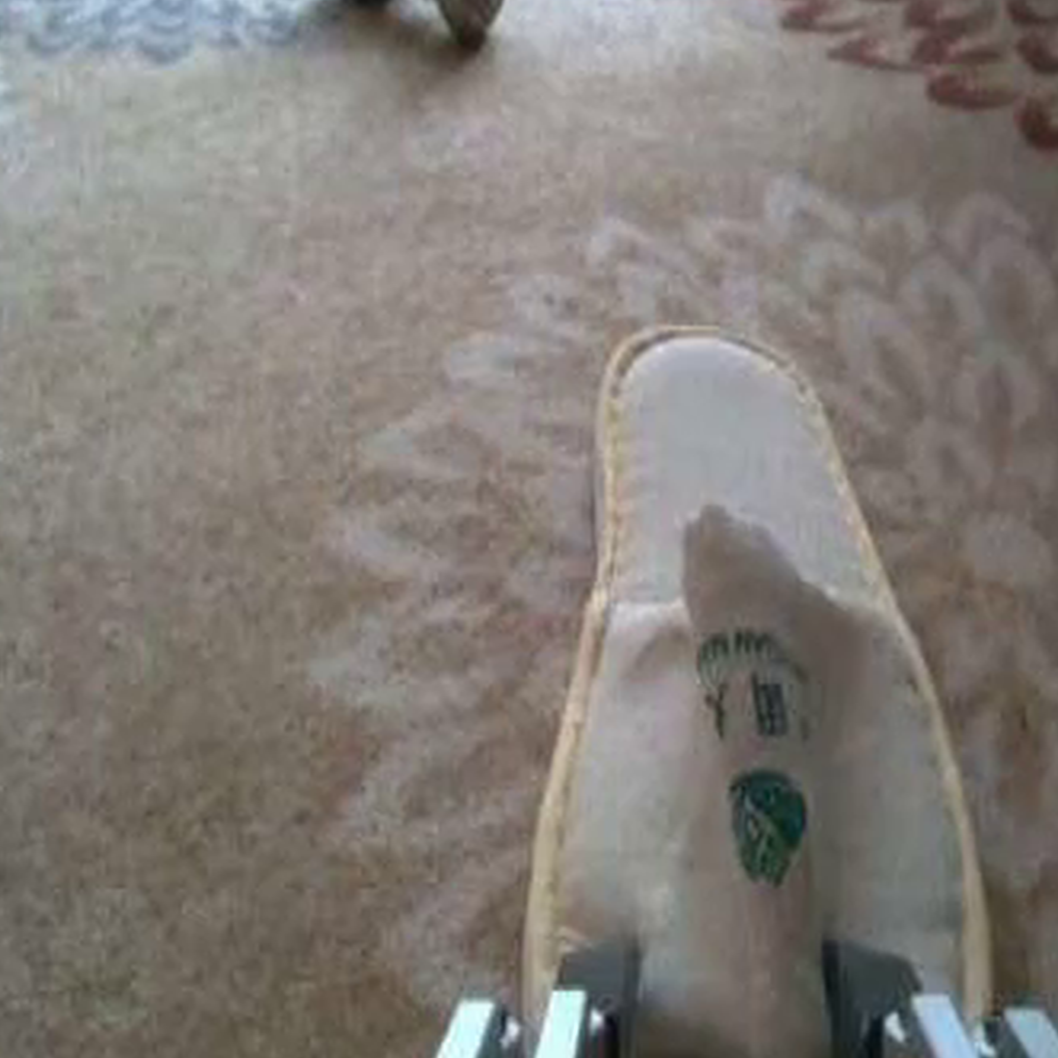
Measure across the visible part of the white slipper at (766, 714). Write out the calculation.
Real size ≈ 9.7 cm
Endpoints: (564, 714), (941, 714)
Size in pixels = 941 - 564 = 377 px
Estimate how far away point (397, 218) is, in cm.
44.2
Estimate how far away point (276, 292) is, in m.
0.403
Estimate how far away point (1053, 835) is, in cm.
26.6
